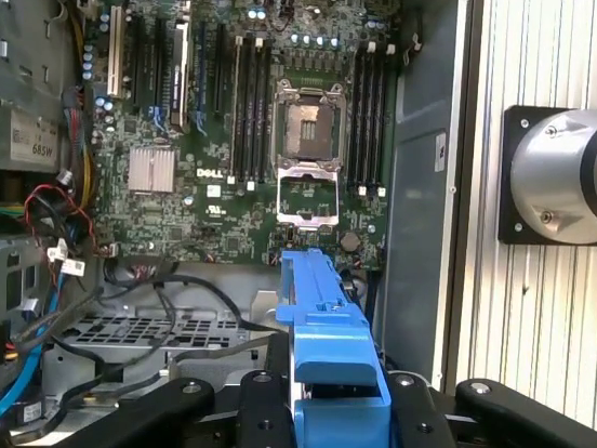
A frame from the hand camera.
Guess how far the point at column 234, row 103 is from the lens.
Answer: 44.0 cm.
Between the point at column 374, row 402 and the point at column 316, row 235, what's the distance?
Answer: 36.5 cm.
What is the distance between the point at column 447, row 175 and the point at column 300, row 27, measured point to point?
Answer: 23.7 cm.
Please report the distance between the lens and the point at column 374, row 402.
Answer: 10.1 cm.
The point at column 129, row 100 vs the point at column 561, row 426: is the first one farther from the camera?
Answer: Yes.
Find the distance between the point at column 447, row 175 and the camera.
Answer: 32.1 cm.
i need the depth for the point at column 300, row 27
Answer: 44.6 cm.
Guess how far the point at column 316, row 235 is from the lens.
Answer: 46.5 cm.
